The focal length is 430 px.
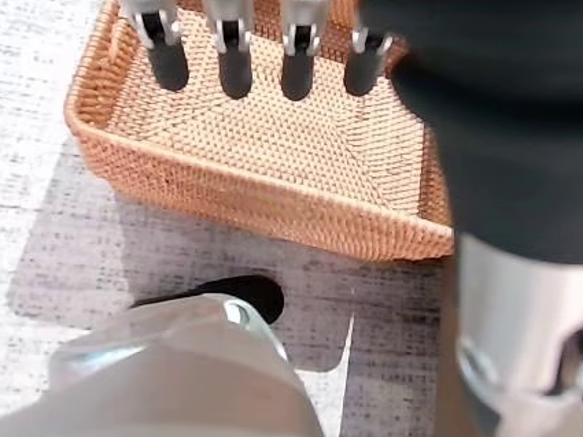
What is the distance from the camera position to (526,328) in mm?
89

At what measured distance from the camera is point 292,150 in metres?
0.483

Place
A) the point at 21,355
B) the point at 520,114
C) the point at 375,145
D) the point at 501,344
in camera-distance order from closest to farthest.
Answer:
the point at 520,114, the point at 501,344, the point at 21,355, the point at 375,145

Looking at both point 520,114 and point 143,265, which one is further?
point 143,265

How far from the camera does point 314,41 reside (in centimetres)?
17.5

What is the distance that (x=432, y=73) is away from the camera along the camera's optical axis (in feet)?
0.232

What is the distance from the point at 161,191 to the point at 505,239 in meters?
0.365

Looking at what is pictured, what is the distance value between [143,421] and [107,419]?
0.013 m

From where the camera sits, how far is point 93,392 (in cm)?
16.8

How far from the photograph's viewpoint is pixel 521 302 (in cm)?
8.5

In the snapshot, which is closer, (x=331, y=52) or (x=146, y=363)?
(x=146, y=363)

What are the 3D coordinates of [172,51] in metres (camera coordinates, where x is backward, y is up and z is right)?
(-0.154, 0.060, -0.043)

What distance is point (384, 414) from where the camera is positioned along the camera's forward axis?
0.497 meters

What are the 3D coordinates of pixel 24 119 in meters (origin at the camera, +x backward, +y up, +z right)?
(-0.485, 0.112, -0.304)

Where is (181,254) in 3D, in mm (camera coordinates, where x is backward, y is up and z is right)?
(-490, -41, -127)

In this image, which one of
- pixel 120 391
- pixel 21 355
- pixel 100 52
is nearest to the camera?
pixel 120 391

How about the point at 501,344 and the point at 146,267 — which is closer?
the point at 501,344

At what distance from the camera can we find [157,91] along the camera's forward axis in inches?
17.88

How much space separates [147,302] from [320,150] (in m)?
0.258

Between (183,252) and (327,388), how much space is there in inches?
8.93

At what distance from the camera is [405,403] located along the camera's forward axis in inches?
19.89

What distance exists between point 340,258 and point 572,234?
0.467 meters

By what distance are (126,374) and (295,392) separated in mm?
80
